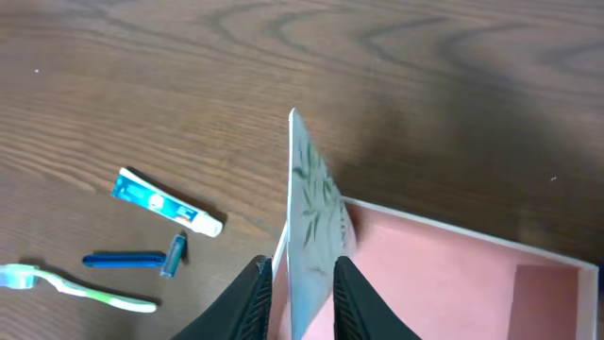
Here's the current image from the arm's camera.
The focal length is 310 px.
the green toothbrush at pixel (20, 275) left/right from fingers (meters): left: 0.304
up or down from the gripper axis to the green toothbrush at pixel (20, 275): down
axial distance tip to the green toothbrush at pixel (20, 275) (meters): 0.178
